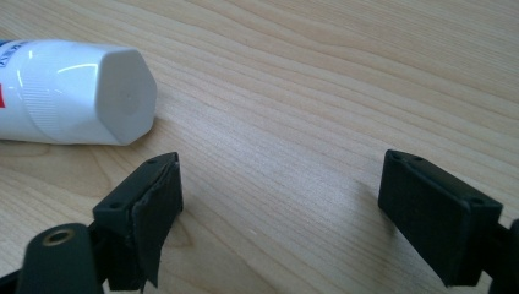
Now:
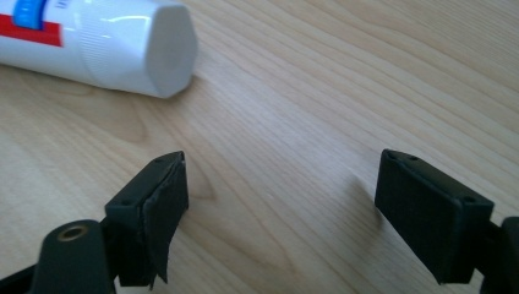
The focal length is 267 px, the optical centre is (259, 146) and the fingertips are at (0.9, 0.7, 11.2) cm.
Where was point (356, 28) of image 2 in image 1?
[313, 50]
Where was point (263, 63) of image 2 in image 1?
[227, 95]
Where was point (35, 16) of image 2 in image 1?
out of view
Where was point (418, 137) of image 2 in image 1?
[393, 145]
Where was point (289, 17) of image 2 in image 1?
[247, 49]
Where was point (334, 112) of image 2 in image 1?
[305, 132]
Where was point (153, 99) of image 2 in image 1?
[115, 148]
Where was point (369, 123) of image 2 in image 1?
[341, 138]
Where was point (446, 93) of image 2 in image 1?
[410, 99]
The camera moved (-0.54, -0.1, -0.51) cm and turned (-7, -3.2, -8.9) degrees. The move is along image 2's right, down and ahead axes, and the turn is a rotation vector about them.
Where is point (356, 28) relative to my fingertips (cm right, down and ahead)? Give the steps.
In image 1: (313, 50)
Lens distortion: small
With the camera's turn undone = (313, 50) rotated by (7, 3.2, 8.9) degrees = (350, 21)
Parallax in y = 21 - 28 = -7 px, too small to triangulate
Depth by eye ~ 14.3 cm
Right of the camera = (x - centre x) * depth / focal length = (356 - 259) * 14.3 / 267 = 5.2 cm
Down from the camera = (y - centre y) * depth / focal length = (28 - 146) * 14.3 / 267 = -6.3 cm
Offset = (right, down, depth) - fingertips = (5.2, -6.3, 14.3) - (0.9, 0.7, 11.2) = (4.3, -7.0, 3.1) cm
Is that point where the fingertips would close? no
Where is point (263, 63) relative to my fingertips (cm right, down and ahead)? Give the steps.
In image 1: (227, 95)
Lens distortion: small
With the camera's turn undone = (227, 95) rotated by (7, 3.2, 8.9) degrees = (252, 57)
Parallax in x = 252 - 263 = -11 px
Pixels from centre = 252 - 259 = -7 px
Depth = (focal length * move right - pixels from centre * move ahead) / parallax = (267 * (-0.54) - (-7) * (-0.51)) / (-11) = (-144.18 - 3.57) / (-11) = -147.75 / (-11) = 13.4 cm
Right of the camera = (x - centre x) * depth / focal length = (263 - 259) * 13.4 / 267 = 0.2 cm
Down from the camera = (y - centre y) * depth / focal length = (63 - 146) * 13.4 / 267 = -4.2 cm
Offset = (right, down, depth) - fingertips = (0.2, -4.2, 13.4) - (0.9, 0.7, 11.2) = (-0.7, -4.9, 2.2) cm
Is that point where the fingertips would close? no
